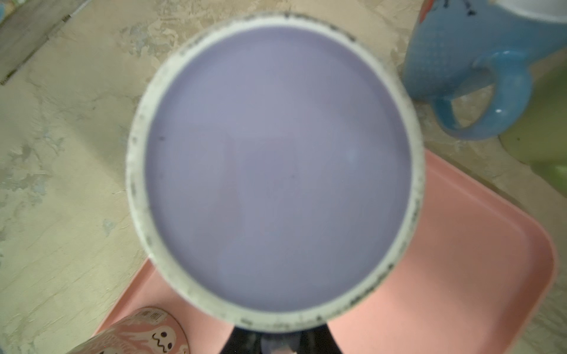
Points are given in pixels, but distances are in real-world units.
1. Now find how far the spot at pixel (474, 99) is from the spot at pixel (496, 285).
A string stretched from the spot at pixel (496, 285) to the spot at pixel (474, 99) would measure 15.0 centimetres.
2. Now find how far the spot at pixel (465, 311) is from the spot at pixel (100, 321).
A string stretched from the spot at pixel (100, 321) to the spot at pixel (465, 311) would measure 34.2 centimetres.
3. Now find how far the spot at pixel (503, 255) is from the spot at pixel (268, 276).
A string stretched from the spot at pixel (268, 276) to the spot at pixel (503, 255) would measure 21.3 centimetres.
4. I'd like the distance from the camera to the spot at pixel (465, 311).
In camera coordinates, the spot at pixel (465, 311) has a depth of 16.0 centimetres.
